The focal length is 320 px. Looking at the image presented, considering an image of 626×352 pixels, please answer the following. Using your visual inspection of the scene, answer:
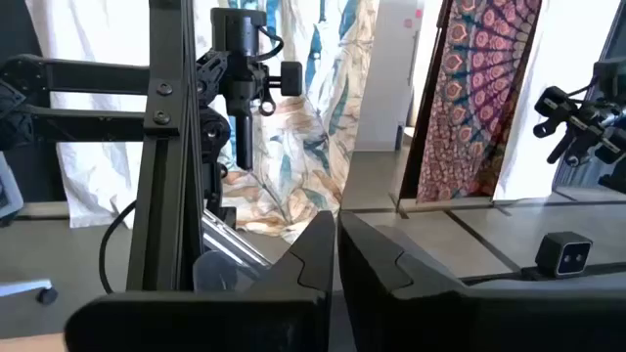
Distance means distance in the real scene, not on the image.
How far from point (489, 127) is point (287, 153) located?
976mm

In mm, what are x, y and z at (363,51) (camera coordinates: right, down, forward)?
(191, -472, 1190)

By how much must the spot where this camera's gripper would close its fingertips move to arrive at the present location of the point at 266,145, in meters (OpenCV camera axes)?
(-0.184, -0.137, 1.083)

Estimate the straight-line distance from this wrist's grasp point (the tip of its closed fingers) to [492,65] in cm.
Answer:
156.8

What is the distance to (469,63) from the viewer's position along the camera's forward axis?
134.3cm

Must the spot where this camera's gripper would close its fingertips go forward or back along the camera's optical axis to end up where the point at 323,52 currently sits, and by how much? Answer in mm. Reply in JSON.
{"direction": "forward", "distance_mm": 1036}

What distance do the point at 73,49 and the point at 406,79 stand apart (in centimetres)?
149.0

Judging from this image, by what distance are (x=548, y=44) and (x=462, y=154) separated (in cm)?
55.7

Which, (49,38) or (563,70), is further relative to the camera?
(563,70)

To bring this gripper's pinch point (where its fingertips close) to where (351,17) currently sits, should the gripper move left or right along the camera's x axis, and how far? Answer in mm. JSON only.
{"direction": "right", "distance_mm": 129}

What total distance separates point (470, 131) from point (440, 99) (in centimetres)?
24.0

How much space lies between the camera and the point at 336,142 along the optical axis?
1278 millimetres

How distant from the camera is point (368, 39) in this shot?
46.44 inches

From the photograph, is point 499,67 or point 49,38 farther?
point 499,67

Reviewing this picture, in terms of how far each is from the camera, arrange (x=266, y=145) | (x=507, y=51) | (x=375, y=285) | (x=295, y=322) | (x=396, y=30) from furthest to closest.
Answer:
(x=396, y=30) → (x=507, y=51) → (x=266, y=145) → (x=375, y=285) → (x=295, y=322)

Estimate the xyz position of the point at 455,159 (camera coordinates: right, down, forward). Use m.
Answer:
(0.673, -0.080, 1.491)

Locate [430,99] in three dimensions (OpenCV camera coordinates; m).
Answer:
(0.504, -0.330, 1.347)

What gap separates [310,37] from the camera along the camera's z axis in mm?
1113

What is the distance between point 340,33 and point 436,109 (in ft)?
1.791

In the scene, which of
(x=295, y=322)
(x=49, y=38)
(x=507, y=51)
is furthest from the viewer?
(x=507, y=51)

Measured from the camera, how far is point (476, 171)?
61.00 inches

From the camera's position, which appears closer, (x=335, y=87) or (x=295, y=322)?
(x=295, y=322)

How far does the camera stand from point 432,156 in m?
1.451

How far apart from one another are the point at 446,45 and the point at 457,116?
0.315 m

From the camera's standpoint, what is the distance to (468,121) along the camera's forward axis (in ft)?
4.730

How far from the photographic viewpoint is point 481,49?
1.336m

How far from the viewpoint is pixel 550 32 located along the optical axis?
51.14 inches
